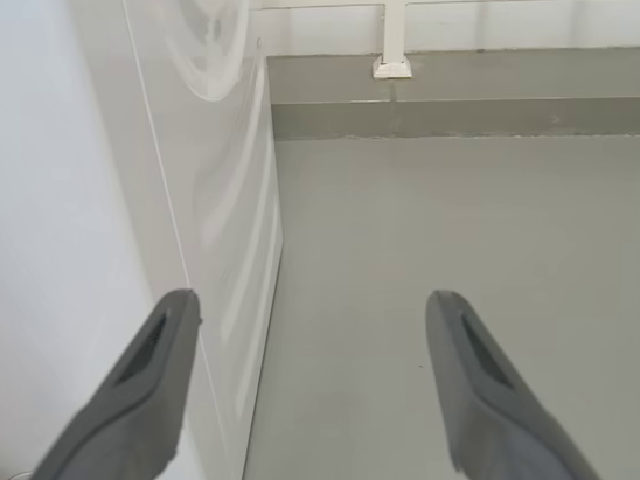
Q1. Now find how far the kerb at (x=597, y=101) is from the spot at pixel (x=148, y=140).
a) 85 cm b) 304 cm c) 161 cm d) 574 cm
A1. a) 85 cm

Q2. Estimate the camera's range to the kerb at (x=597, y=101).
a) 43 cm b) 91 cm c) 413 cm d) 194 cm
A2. b) 91 cm

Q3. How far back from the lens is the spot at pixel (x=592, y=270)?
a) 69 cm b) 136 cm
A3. a) 69 cm

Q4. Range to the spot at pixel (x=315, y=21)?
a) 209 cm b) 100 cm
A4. b) 100 cm

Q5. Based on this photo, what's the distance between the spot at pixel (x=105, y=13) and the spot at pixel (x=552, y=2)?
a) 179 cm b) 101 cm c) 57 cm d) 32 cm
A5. b) 101 cm

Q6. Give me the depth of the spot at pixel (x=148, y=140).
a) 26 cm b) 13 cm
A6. a) 26 cm

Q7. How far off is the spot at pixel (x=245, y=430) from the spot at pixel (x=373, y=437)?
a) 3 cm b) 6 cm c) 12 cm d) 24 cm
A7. c) 12 cm

